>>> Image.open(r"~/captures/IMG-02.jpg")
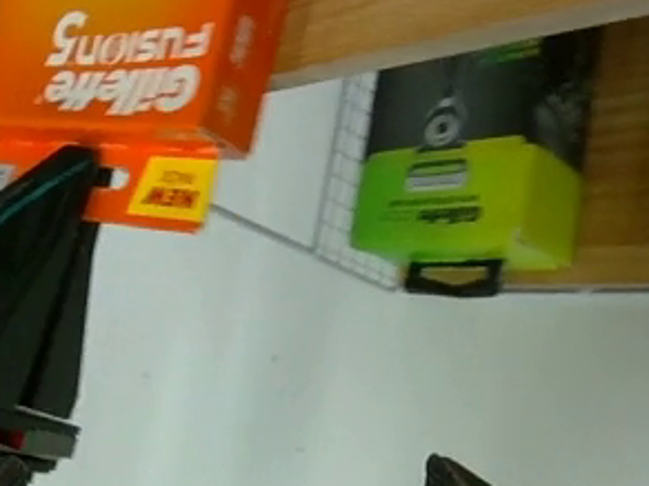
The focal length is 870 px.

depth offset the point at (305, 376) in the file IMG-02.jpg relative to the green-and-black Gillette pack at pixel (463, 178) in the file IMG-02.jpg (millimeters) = 110
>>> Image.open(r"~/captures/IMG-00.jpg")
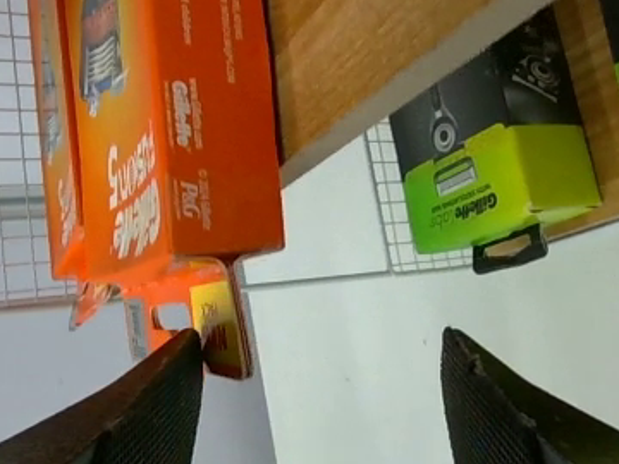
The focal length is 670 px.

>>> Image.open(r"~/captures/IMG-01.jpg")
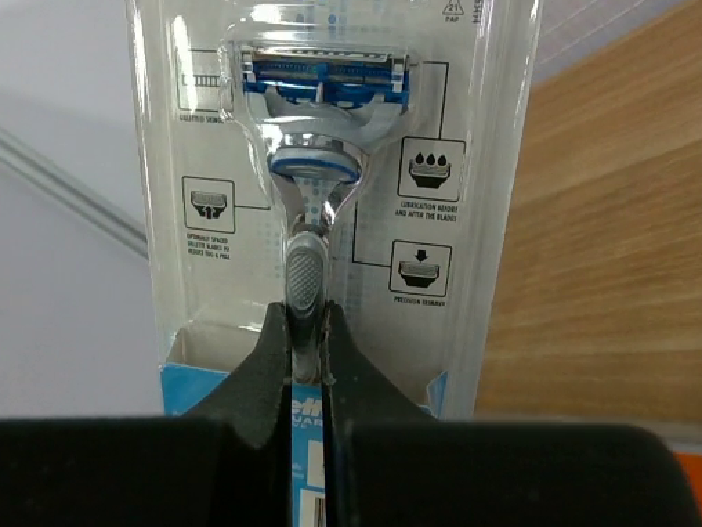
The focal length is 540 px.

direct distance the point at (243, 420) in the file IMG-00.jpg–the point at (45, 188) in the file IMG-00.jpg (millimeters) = 568
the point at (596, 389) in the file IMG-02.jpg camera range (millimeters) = 425
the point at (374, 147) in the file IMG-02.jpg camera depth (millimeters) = 469
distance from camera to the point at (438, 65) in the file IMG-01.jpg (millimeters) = 116
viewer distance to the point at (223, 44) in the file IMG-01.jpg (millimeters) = 121
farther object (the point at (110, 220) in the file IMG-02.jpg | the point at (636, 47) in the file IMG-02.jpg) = point at (636, 47) in the file IMG-02.jpg
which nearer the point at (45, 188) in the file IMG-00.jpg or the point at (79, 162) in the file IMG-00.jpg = point at (79, 162) in the file IMG-00.jpg
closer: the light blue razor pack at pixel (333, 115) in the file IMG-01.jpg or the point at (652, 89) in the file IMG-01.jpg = light blue razor pack at pixel (333, 115) in the file IMG-01.jpg
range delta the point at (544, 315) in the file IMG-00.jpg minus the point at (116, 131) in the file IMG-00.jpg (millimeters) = 239
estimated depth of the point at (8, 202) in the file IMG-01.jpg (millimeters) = 580
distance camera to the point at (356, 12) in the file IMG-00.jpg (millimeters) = 111
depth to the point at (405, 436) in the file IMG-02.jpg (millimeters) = 481
